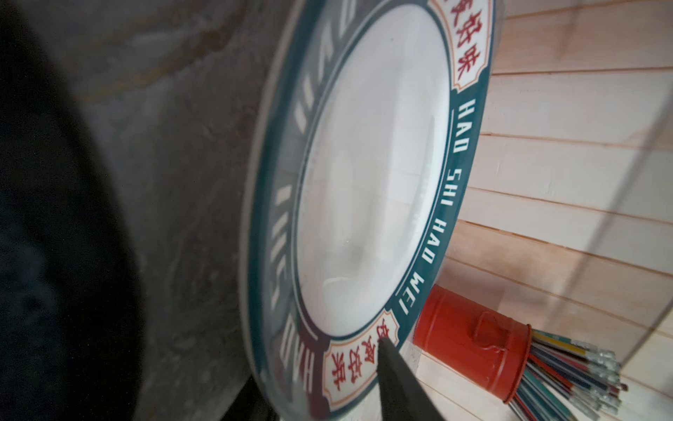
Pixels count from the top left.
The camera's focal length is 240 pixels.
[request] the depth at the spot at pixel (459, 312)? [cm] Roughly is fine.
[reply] 31 cm
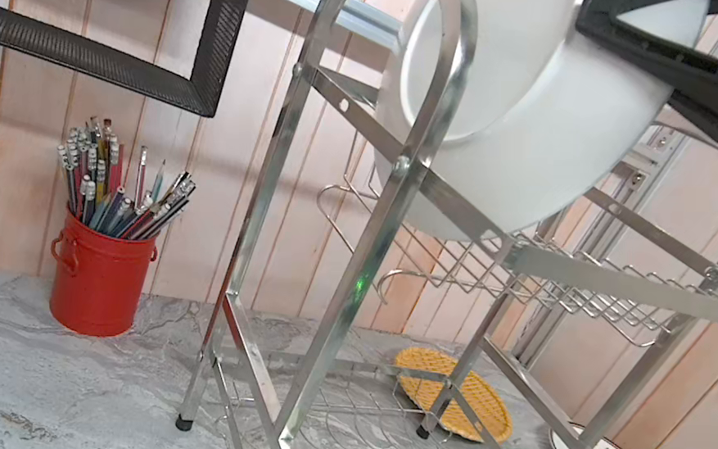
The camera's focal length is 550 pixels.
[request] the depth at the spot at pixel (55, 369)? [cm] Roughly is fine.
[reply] 49 cm
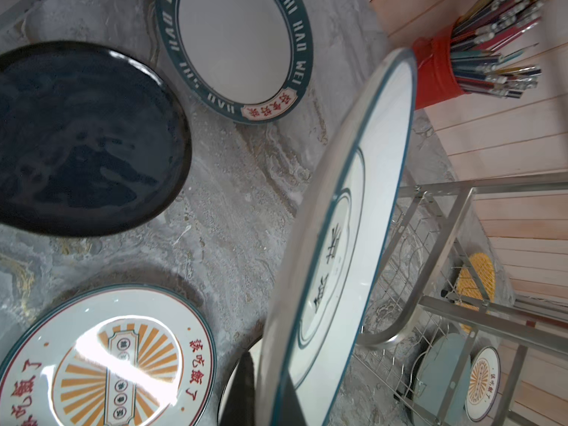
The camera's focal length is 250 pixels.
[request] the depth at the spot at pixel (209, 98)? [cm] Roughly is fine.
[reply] 29 cm
